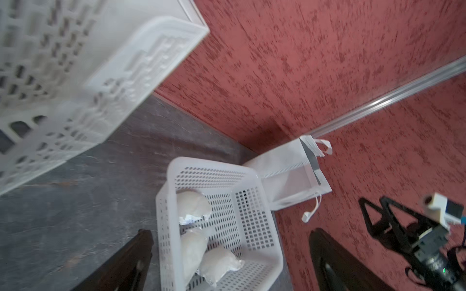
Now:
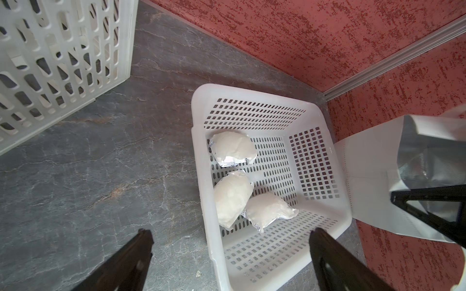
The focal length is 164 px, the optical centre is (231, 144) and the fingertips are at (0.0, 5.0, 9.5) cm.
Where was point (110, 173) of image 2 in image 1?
[68, 239]
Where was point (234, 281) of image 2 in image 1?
out of view
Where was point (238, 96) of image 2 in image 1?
[201, 165]
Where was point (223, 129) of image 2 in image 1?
[183, 189]
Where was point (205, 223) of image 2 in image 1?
[166, 284]
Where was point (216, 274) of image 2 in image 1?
out of view
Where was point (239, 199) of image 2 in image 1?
[196, 255]
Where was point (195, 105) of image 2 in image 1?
[169, 174]
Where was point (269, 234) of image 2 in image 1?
[220, 288]
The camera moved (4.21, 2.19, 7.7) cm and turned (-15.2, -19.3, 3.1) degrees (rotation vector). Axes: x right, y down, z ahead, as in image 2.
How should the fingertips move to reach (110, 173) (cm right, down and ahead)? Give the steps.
Same point in image 1: (68, 239)
Lens distortion: small
Corrected for the turn = (68, 239) rotated by (15.2, 19.3, -3.1) degrees = (164, 180)
Parallax in x = 164 - 110 = 54 px
Pixels from centre = 164 - 231 = -67 px
Depth = (focal length * move right - pixels from centre * move ahead) / parallax = (164 * 4.21 - (-67) * 7.7) / 54 = (690.44 - (-515.9)) / 54 = 1206.34 / 54 = 22.3 cm
Right of the camera ≈ -16.4 cm
Down from the camera ≈ 3.7 cm
From the fingertips = (right, down, depth) - fingertips = (-16.4, 3.7, 22.3) - (0.0, 5.0, 9.5) = (-16.4, -1.3, 12.8) cm
Is that point where the fingertips would close? no
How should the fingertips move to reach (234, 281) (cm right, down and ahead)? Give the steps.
Same point in image 1: out of view, so can't triangulate
Depth ≈ 20.0 cm
Right of the camera ≈ 0.5 cm
Down from the camera ≈ 15.7 cm
From the fingertips = (right, down, depth) - fingertips = (0.5, 15.7, 20.0) - (0.0, 5.0, 9.5) = (0.5, 10.7, 10.5) cm
Is that point where the fingertips would close? no
